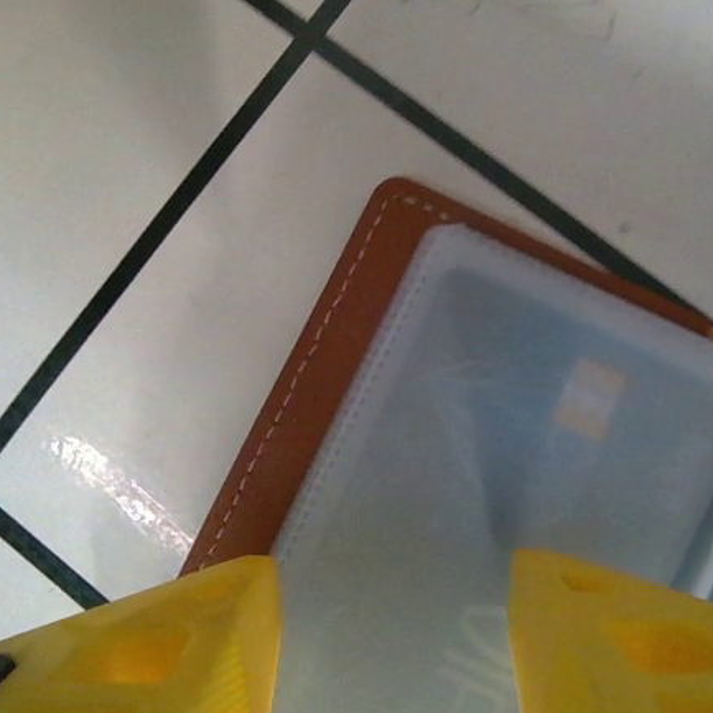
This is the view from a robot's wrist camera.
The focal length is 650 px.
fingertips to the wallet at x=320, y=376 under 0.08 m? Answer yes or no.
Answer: Yes.
